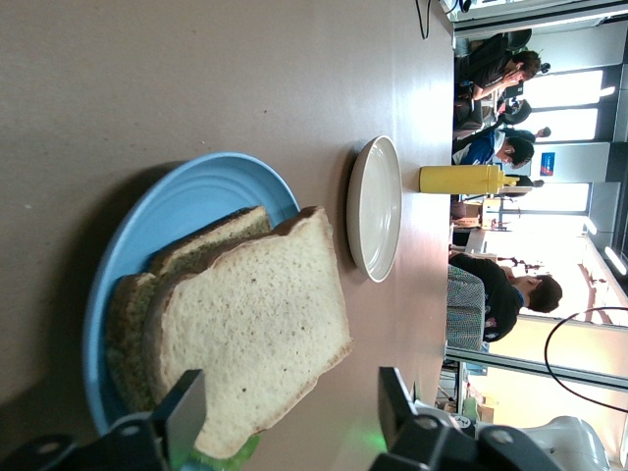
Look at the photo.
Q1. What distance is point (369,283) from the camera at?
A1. About 57.8 centimetres.

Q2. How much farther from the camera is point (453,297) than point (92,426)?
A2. About 196.2 centimetres.

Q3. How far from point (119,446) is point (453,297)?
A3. About 222.7 centimetres.

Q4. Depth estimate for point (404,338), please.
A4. About 83.7 centimetres.

